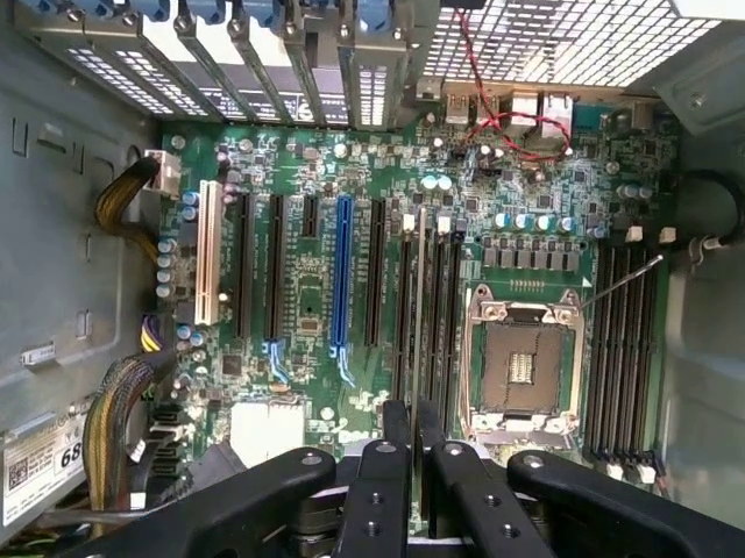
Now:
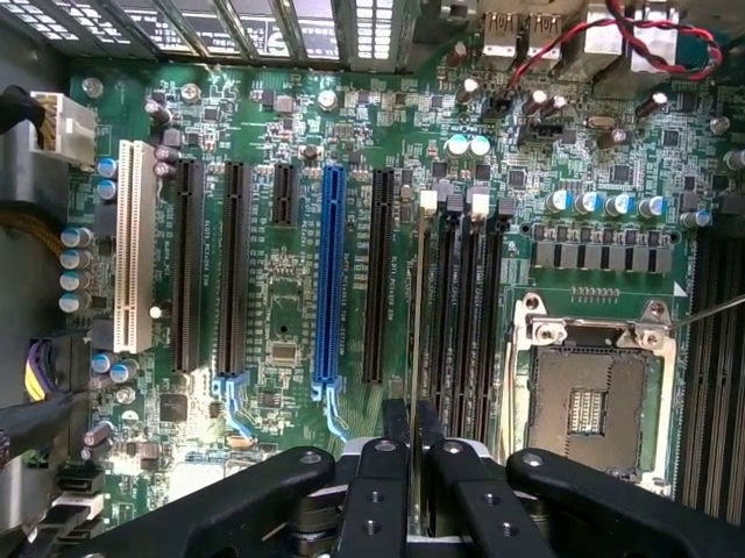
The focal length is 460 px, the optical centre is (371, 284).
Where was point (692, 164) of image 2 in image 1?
[594, 194]
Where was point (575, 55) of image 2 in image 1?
[507, 123]
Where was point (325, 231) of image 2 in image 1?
[339, 242]
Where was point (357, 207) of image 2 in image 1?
[361, 225]
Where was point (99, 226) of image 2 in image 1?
[181, 237]
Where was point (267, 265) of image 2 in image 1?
[297, 265]
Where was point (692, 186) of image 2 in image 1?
[594, 210]
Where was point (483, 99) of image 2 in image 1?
[448, 149]
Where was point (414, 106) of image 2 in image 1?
[400, 154]
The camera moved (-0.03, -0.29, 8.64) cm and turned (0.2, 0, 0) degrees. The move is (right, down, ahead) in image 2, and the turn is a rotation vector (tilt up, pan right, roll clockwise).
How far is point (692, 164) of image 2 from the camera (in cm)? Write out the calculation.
In image 1: (594, 194)
Lens distortion: small
Corrected for the turn = (594, 194) rotated by (-0.2, 0, 0) degrees = (594, 196)
Parallax in x = 594 - 692 = -98 px
Pixels from centre = 594 - 371 = 223 px
Depth = (focal length * move right - pixels from centre * move ahead) / parallax = (460 * (-0.03) - 223 * 8.64) / (-98) = (-13.8 - 1926.72) / (-98) = -1940.52 / (-98) = 19.8 cm
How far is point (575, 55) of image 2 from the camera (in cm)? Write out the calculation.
In image 1: (507, 123)
Lens distortion: small
Corrected for the turn = (507, 123) rotated by (-0.2, 0, 0) degrees = (507, 125)
Parallax in y = 125 - 55 = 70 px
Pixels from centre = 125 - 284 = -159 px
Depth = (focal length * move down - pixels from centre * move ahead) / parallax = (460 * (-0.29) - (-159) * 8.64) / 70 = (-133.4 - (-1373.76)) / 70 = 1240.36 / 70 = 17.7 cm
